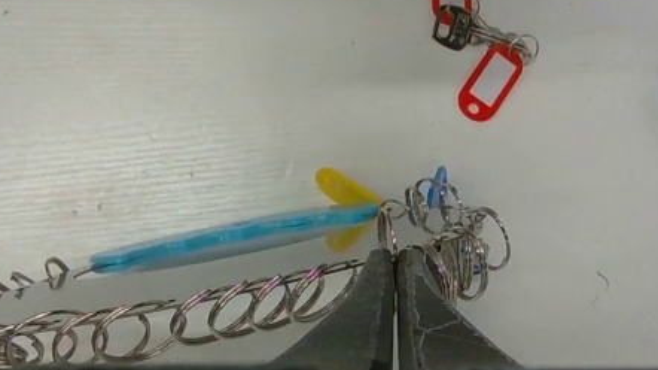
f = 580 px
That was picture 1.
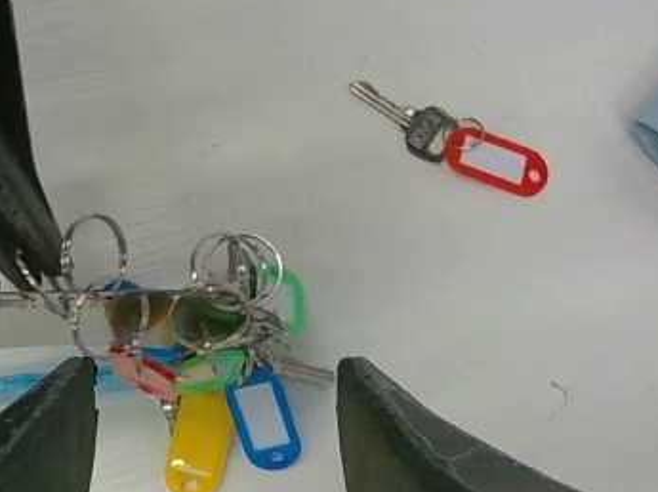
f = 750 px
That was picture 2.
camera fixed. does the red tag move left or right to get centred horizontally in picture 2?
left

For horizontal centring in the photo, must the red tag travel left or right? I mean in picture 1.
left

